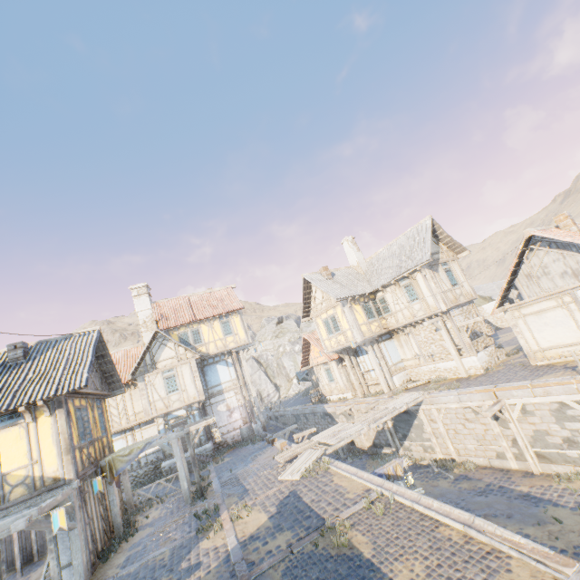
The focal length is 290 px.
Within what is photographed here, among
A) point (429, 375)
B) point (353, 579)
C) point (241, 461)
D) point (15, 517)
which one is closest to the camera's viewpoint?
point (353, 579)

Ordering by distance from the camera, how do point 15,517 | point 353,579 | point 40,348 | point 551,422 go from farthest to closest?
point 40,348 → point 551,422 → point 15,517 → point 353,579

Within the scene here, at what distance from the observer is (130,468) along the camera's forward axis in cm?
2041

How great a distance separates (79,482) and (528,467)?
17.3 metres

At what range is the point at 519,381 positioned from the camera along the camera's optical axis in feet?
41.2

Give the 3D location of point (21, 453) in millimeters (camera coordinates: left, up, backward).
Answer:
(8998, -5478, -9711)

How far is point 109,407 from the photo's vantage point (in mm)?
20781

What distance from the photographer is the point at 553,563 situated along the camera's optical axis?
4371mm

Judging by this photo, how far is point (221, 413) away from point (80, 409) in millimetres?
11935

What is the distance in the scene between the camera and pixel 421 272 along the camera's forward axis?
18.1 meters

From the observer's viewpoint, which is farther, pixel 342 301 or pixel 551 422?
pixel 342 301

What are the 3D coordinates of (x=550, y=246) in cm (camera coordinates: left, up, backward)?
(-1177, 194, -1310)

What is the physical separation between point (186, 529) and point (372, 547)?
750cm

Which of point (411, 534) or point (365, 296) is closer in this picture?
point (411, 534)

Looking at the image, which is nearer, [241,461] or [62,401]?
[62,401]

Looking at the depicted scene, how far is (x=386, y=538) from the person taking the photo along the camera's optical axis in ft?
20.4

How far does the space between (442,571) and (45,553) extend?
17236 millimetres

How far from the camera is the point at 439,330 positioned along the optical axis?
58.6ft

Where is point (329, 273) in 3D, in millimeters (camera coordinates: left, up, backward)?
(-3001, 1276, -22078)

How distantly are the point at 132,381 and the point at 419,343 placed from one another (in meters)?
20.9

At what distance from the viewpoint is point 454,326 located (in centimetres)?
1755

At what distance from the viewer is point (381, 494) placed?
7.95 meters

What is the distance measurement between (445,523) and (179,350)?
1995 centimetres
